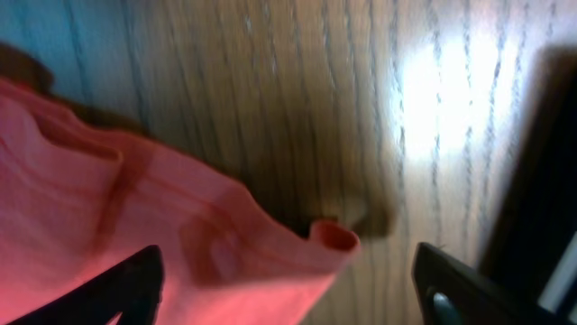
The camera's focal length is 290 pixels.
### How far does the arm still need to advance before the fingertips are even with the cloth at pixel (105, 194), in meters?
Around 0.005 m to go.

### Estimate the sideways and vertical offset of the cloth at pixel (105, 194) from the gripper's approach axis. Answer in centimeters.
Move the gripper 5.6 cm left and 2.5 cm up.

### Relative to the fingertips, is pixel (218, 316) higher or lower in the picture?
In the picture, pixel (218, 316) appears lower than the fingertips.

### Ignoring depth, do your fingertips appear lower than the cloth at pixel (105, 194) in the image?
Yes.

